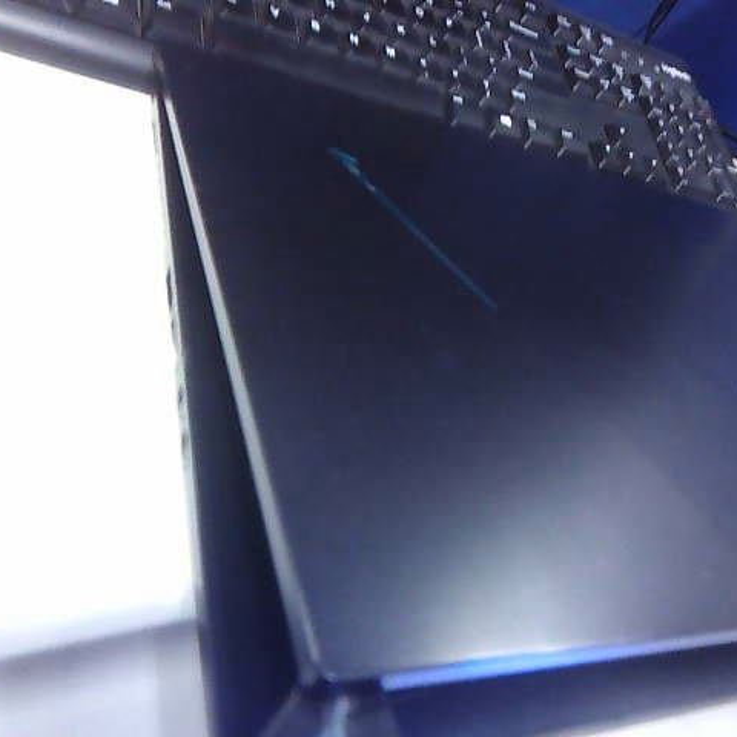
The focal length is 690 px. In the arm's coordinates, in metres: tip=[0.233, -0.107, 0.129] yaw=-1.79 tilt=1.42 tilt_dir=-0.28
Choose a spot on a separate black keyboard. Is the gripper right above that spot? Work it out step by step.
Separate black keyboard: at (524, 72)
Spot straight below the gripper: (318, 689)
Error right in the picture ~ 0.071 m
Error up in the picture ~ 0.357 m
Picture right, in the arm's axes = (cos(yaw), sin(yaw)) = (cos(-1.79), sin(-1.79)) = (-0.217, -0.976)
Picture up, in the arm's axes = (-sin(yaw), cos(yaw)) = (0.976, -0.217)
Move = error right * picture right + error up * picture up = 0.071 * (-0.217, -0.976) + 0.357 * (0.976, -0.217) = (0.333, -0.147) m
New position = tip + move = (0.233, -0.107) + (0.333, -0.147) = (0.566, -0.254) m
Length of the move = sqrt(0.333**2 + (-0.147)**2) = 0.364 m
Lined up (within 0.02 m)? 0.364 >= 0.02, so no
